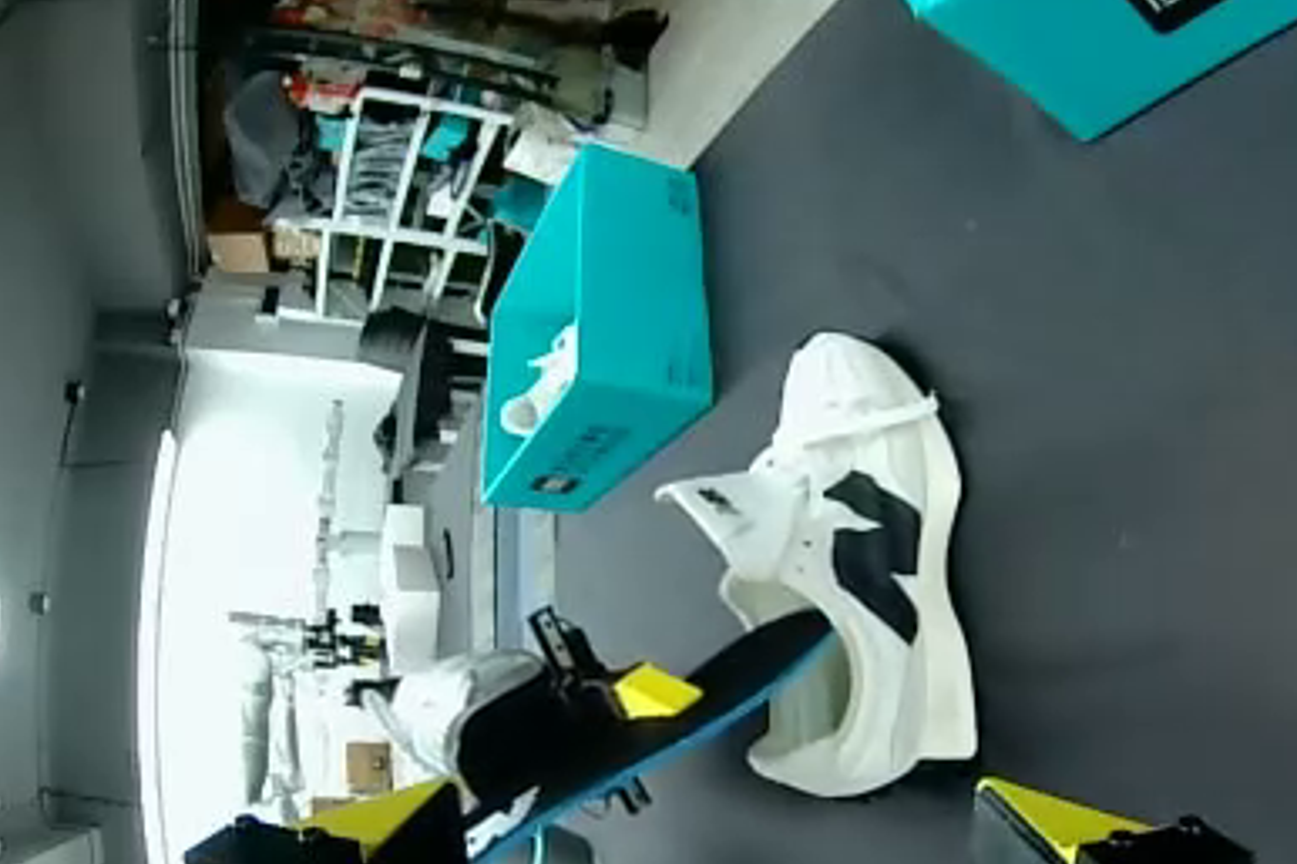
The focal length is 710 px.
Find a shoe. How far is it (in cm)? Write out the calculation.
Pixel: (838, 529)
Opposite edges: (730, 604), (952, 525)
Apparent size = √((952 − 730)² + (604 − 525)²) = 236 px
Actual size ≈ 13.6 cm
Depth = focal length × actual size ÷ apparent size = 710 × 13.6 ÷ 236 = 40.9 cm
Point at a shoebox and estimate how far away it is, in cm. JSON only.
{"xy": [613, 263], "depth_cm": 63.5}
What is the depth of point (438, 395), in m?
3.569
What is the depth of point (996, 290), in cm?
38.0
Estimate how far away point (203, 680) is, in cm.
380.6
